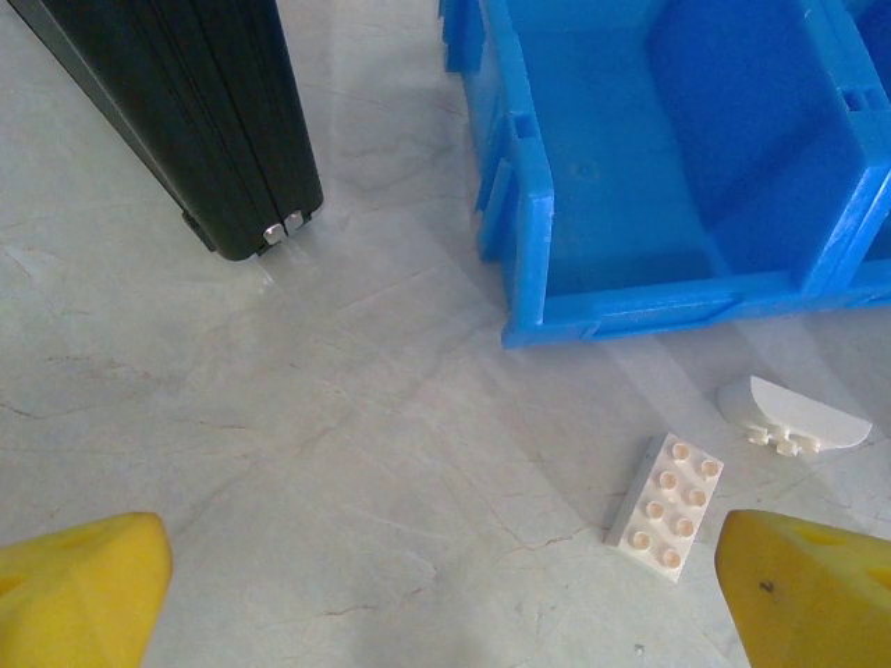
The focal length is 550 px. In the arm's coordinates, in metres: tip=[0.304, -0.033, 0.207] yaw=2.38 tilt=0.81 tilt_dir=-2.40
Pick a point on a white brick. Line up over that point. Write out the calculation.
White brick: at (670, 505)
Going straight down, the gripper lands at: (411, 539)
Error right in the picture ≈ 0.124 m
Error up in the picture ≈ 0.015 m
Picture right, in the arm's axes = (cos(yaw), sin(yaw)) = (cos(2.38), sin(2.38)) = (-0.724, 0.690)
Picture up, in the arm's axes = (-sin(yaw), cos(yaw)) = (-0.690, -0.724)
Move = error right * picture right + error up * picture up = 0.124 * (-0.724, 0.690) + 0.015 * (-0.690, -0.724) = (-0.100, 0.075) m
Target = tip + move = (0.304, -0.033) + (-0.100, 0.075) = (0.204, 0.042) m
Length of the move = sqrt((-0.100)^2 + 0.075^2) = 0.125 m
Lined up already (within 0.02 m)? 0.125 >= 0.02, so no
